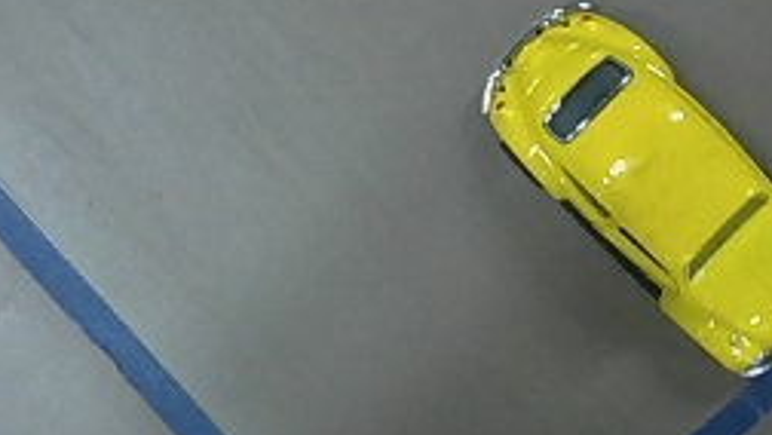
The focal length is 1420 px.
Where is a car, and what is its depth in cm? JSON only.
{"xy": [742, 264], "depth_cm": 36.7}
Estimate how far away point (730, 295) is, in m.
0.368
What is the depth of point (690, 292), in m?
0.368
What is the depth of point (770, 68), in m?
0.395
